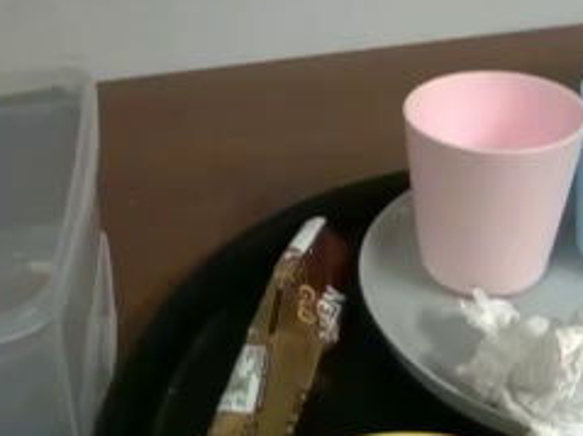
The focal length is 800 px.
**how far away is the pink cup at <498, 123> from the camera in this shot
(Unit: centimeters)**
Estimated at 35.9 cm.

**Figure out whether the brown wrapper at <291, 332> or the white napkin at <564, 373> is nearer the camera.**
The white napkin is nearer.

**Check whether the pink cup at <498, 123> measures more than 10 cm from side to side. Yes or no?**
no

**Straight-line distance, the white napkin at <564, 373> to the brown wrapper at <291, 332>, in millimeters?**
Looks like 109 mm.

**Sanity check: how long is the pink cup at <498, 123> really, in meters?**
Probably 0.100 m.

